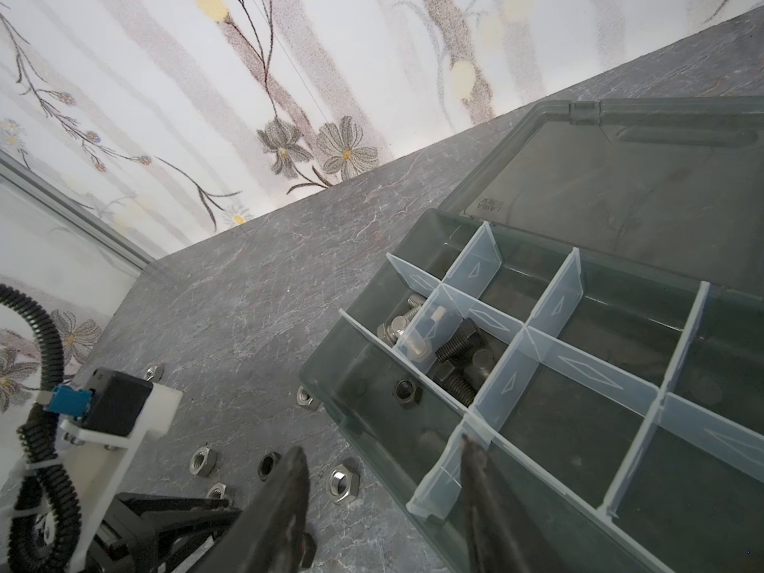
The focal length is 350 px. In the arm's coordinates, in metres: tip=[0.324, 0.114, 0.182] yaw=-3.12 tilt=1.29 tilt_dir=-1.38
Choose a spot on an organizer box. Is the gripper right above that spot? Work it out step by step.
Organizer box: pixel (322, 369)
Spot straight below the gripper: (522, 549)
Error right in the picture ≈ -0.133 m
Error up in the picture ≈ 0.128 m
Picture right, in the arm's axes = (cos(yaw), sin(yaw)) = (cos(-3.12), sin(-3.12)) = (-1.000, -0.022)
Picture up, in the arm's axes = (-sin(yaw), cos(yaw)) = (0.022, -1.000)
Move = error right × picture right + error up × picture up = -0.133 × (-1.000, -0.022) + 0.128 × (0.022, -1.000) = (0.136, -0.125) m
New position = tip + move = (0.324, 0.114) + (0.136, -0.125) = (0.460, -0.011) m
Distance to move = √(0.136² + (-0.125)²) = 0.185 m
Lined up (within 0.02 m)? 0.185 ≥ 0.02, so no
